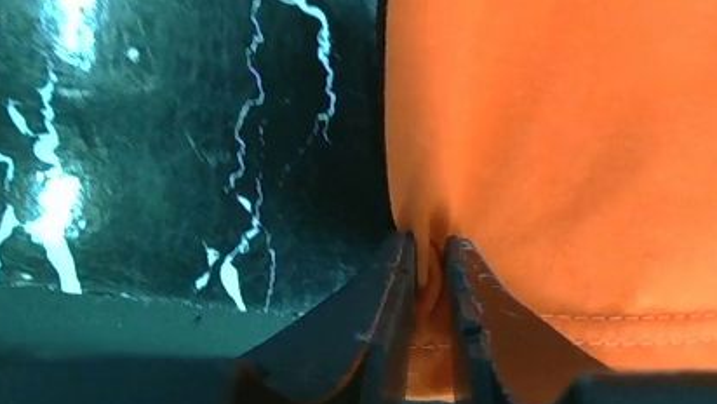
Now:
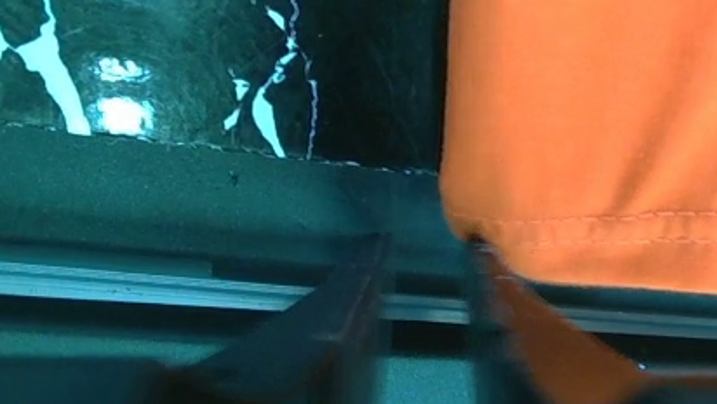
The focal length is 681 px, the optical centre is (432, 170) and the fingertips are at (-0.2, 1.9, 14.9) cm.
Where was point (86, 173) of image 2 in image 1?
[69, 318]
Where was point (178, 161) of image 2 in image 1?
[153, 312]
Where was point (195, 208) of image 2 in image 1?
[162, 345]
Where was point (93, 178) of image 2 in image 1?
[75, 323]
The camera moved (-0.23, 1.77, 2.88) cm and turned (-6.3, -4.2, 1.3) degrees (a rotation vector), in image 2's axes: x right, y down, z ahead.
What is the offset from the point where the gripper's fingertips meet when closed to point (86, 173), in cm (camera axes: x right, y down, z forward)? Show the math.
Same point in image 1: (69, 318)
Lens distortion: small
Corrected for the turn = (69, 318) rotated by (6.3, 4.2, -1.3) degrees = (139, 245)
Parallax in y = 245 - 173 = 72 px
Pixels from centre = 245 - 170 = 75 px
Depth = (focal length * move down - pixels from centre * move ahead) / parallax = (681 * 1.77 - 75 * 2.88) / 72 = (1205.37 - 216) / 72 = 989.37 / 72 = 13.7 cm
Right of the camera = (x - centre x) * depth / focal length = (86 - 432) * 13.7 / 681 = -7.0 cm
Down from the camera = (y - centre y) * depth / focal length = (173 - 170) * 13.7 / 681 = 0.1 cm
Offset = (right, down, depth) - fingertips = (-7.0, 0.1, 13.7) - (-0.2, 1.9, 14.9) = (-6.8, -1.8, -1.2) cm
Between the fingers? no
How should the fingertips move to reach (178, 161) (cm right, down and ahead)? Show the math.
Same point in image 1: (153, 312)
Lens distortion: small
Corrected for the turn = (153, 312) rotated by (6.3, 4.2, -1.3) degrees = (216, 238)
Parallax in y = 238 - 161 = 77 px
Pixels from centre = 238 - 170 = 68 px
Depth = (focal length * move down - pixels from centre * move ahead) / parallax = (681 * 1.77 - 68 * 2.88) / 77 = (1205.37 - 195.84) / 77 = 1009.53 / 77 = 13.1 cm
Right of the camera = (x - centre x) * depth / focal length = (178 - 432) * 13.1 / 681 = -4.9 cm
Down from the camera = (y - centre y) * depth / focal length = (161 - 170) * 13.1 / 681 = -0.2 cm
Offset = (right, down, depth) - fingertips = (-4.9, -0.2, 13.1) - (-0.2, 1.9, 14.9) = (-4.7, -2.1, -1.8) cm
Between the fingers? no
